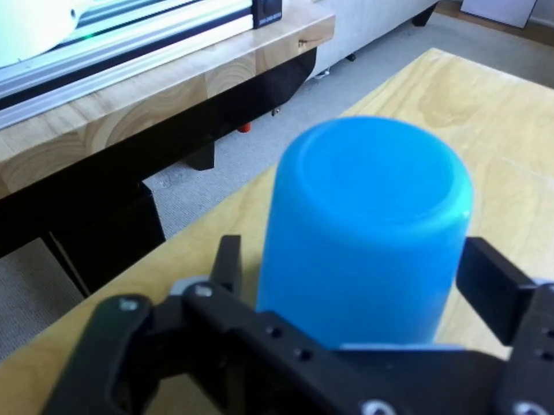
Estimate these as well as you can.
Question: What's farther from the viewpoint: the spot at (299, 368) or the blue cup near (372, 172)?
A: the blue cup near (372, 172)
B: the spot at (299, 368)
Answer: A

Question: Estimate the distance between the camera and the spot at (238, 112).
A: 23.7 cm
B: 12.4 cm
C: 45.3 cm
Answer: C

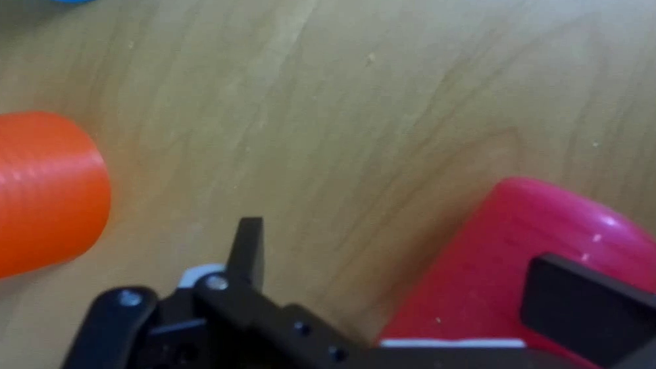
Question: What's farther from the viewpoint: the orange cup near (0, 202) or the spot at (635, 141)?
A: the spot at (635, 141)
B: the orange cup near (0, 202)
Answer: A

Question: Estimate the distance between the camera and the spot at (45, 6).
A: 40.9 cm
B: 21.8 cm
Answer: B

